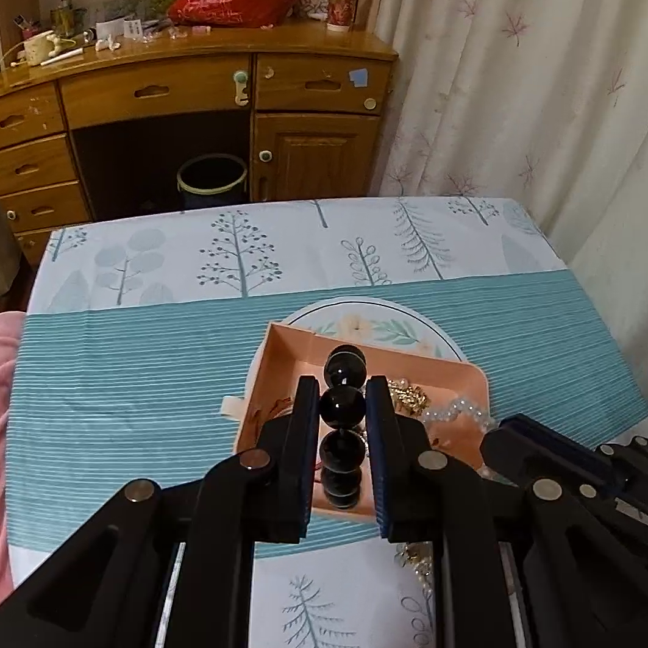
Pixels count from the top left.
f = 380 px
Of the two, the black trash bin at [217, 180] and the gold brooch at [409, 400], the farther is the black trash bin.
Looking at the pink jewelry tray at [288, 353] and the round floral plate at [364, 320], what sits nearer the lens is the pink jewelry tray.
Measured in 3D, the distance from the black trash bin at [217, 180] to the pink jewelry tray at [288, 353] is 1019 mm.
